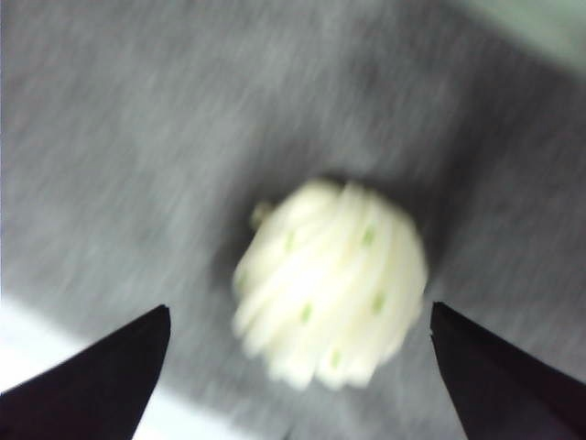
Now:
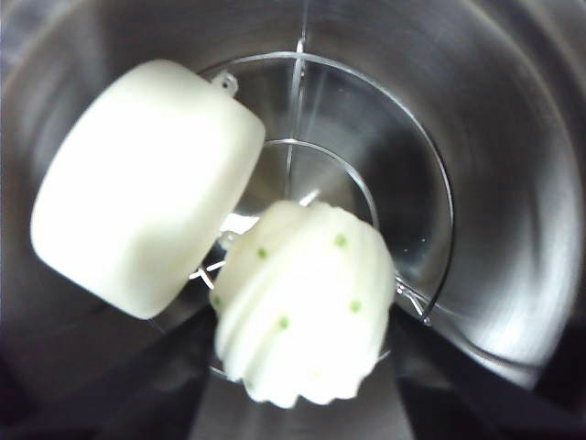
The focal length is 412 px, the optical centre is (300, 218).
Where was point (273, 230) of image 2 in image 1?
moved
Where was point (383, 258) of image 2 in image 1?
moved
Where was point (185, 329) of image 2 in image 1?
on the gripper
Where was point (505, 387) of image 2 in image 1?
on the gripper
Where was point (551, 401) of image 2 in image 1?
on the gripper
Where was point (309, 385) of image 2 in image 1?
moved
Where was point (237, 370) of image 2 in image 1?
moved
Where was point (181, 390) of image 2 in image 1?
on the gripper
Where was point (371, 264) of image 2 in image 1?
moved
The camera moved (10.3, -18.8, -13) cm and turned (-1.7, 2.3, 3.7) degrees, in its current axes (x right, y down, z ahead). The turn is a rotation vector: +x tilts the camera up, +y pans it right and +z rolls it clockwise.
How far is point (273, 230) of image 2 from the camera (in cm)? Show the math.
Same point in image 1: it moved, so can't triangulate
Depth: about 11.1 cm
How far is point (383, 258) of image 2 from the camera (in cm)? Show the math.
Same point in image 1: it moved, so can't triangulate
Depth: about 11.6 cm
